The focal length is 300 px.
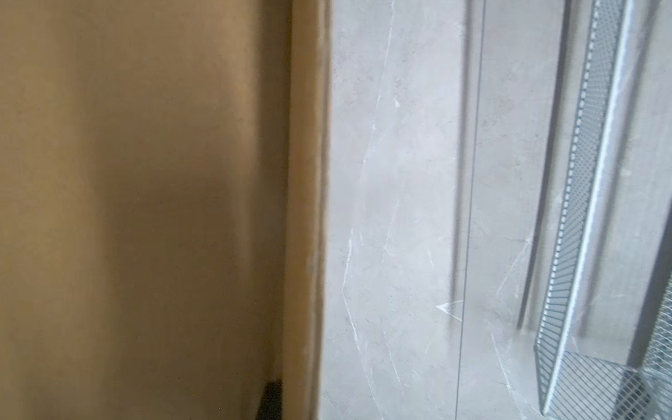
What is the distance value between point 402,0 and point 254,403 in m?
0.381

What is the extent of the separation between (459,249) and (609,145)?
162 mm

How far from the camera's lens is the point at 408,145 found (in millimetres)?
389

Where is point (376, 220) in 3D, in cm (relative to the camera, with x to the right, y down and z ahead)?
(5.0, 1.5, 43.0)

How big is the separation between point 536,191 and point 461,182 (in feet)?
0.232

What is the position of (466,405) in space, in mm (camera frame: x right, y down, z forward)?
(187, 270, 469)

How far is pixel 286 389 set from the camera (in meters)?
0.074

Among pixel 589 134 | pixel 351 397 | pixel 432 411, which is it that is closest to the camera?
pixel 589 134

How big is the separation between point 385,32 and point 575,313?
36.6 centimetres

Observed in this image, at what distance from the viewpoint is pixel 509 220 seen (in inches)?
14.96

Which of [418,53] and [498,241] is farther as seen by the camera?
[498,241]

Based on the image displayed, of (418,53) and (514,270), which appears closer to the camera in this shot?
(418,53)

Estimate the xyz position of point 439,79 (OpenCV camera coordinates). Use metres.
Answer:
(0.108, -0.132, 0.360)

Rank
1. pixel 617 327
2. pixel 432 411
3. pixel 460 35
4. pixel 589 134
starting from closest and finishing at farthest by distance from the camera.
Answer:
pixel 589 134 < pixel 460 35 < pixel 617 327 < pixel 432 411

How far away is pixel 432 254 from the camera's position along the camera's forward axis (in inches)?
16.52

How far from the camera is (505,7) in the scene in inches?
12.89

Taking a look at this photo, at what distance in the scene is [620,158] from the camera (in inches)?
13.24

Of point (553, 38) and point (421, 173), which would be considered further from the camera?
point (421, 173)

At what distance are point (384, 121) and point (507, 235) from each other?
7.41 inches

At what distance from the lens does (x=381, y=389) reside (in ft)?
1.680

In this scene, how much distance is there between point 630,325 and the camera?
0.374 m

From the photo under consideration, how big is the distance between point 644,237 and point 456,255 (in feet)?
0.532

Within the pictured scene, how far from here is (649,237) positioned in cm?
34.7
